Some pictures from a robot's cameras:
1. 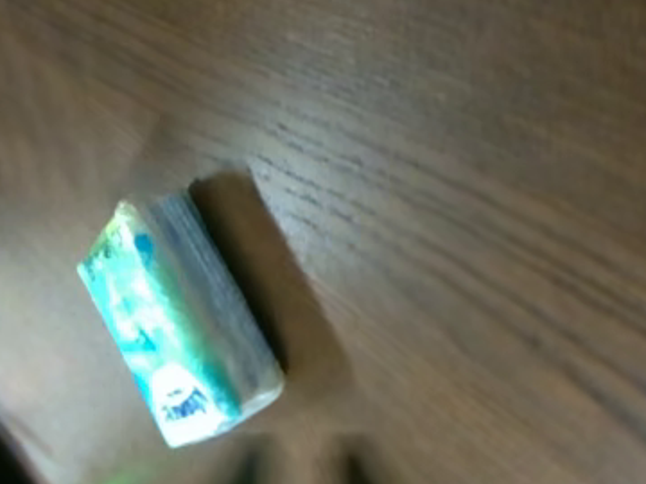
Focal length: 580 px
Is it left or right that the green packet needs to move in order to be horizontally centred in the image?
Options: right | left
right
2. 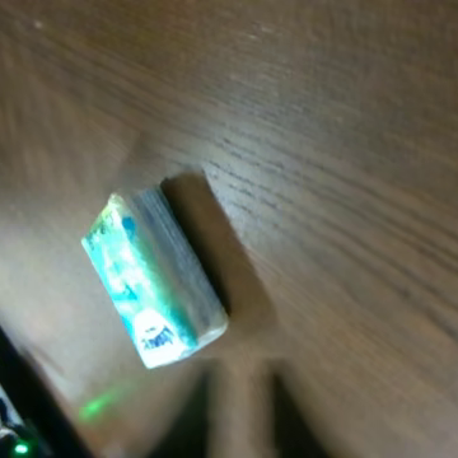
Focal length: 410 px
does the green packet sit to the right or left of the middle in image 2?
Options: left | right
left
